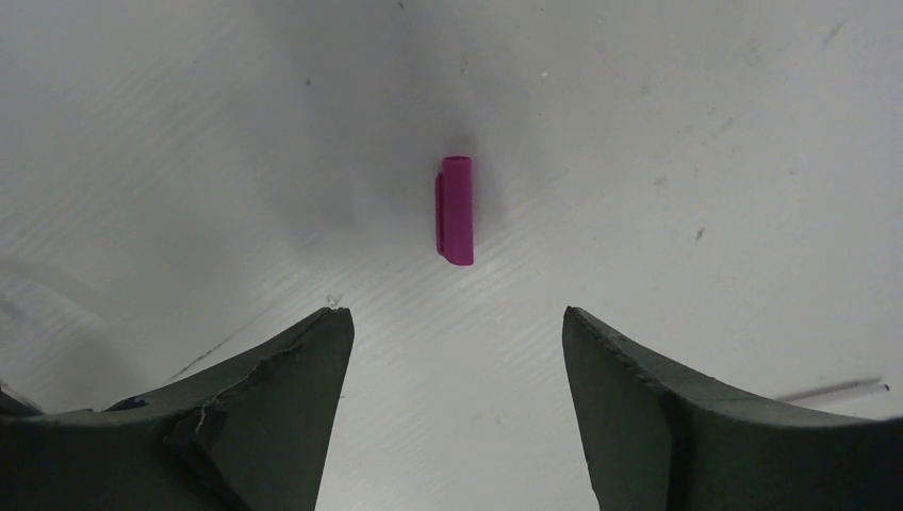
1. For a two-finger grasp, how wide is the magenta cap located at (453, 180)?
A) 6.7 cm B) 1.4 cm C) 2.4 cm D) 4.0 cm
B
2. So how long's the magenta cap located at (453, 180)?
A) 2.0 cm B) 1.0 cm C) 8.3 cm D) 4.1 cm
D
